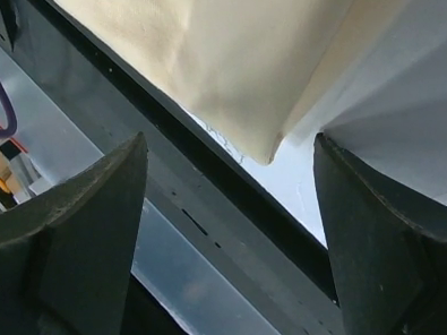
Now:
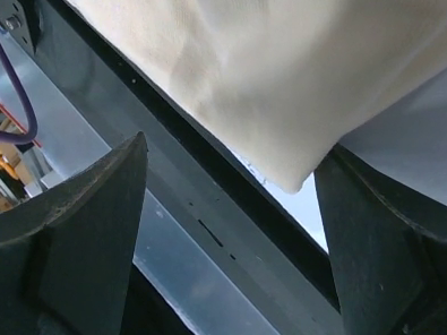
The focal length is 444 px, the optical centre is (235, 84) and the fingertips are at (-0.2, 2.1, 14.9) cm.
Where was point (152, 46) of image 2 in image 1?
[117, 20]
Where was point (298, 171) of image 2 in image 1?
[266, 136]
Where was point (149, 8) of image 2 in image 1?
out of view
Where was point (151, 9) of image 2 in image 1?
out of view
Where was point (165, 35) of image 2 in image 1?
[129, 6]
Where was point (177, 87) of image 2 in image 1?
[145, 61]
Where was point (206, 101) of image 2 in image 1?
[174, 71]
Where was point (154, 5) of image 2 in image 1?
out of view
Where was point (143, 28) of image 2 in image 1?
[107, 1]
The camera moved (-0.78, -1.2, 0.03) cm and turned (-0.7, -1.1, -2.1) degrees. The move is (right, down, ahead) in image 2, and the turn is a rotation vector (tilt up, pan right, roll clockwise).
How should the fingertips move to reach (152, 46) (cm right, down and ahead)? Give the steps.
In image 1: (117, 20)
Lens distortion: small
With the camera's turn undone = (117, 20) rotated by (0.7, 1.1, 2.1) degrees = (128, 11)
Disparity in y = 11 − 46 = -35 px
Pixels from centre = 11 − 84 = -73 px
Depth = (focal length × move down − pixels from centre × move ahead) ÷ disparity = (444 × (-1.2) − (-73) × 0.03) ÷ (-35) = (-532.8 − (-2.19)) ÷ (-35) = -530.61 ÷ (-35) = 15.2 cm
Right of the camera = (x − centre x) × depth ÷ focal length = (152 − 235) × 15.2 ÷ 444 = -2.8 cm
Down from the camera = (y − centre y) × depth ÷ focal length = (46 − 84) × 15.2 ÷ 444 = -1.3 cm
From the fingertips = (right, down, depth) − fingertips = (-2.8, -1.3, 15.2) − (-0.2, 2.1, 14.9) = (-2.6, -3.4, 0.3) cm
Between the fingers? no
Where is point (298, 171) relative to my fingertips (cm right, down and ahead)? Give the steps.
In image 1: (266, 136)
Lens distortion: small
With the camera's turn undone = (266, 136) rotated by (0.7, 1.1, 2.1) degrees = (273, 132)
Disparity in y = 132 − 171 = -39 px
Pixels from centre = 132 − 84 = 48 px
Depth = (focal length × move down − pixels from centre × move ahead) ÷ disparity = (444 × (-1.2) − 48 × 0.03) ÷ (-39) = (-532.8 − 1.44) ÷ (-39) = -534.24 ÷ (-39) = 13.7 cm
Right of the camera = (x − centre x) × depth ÷ focal length = (298 − 235) × 13.7 ÷ 444 = 1.9 cm
Down from the camera = (y − centre y) × depth ÷ focal length = (171 − 84) × 13.7 ÷ 444 = 2.7 cm
From the fingertips = (right, down, depth) − fingertips = (1.9, 2.7, 13.7) − (-0.2, 2.1, 14.9) = (2.1, 0.6, -1.2) cm
Between the fingers? maybe
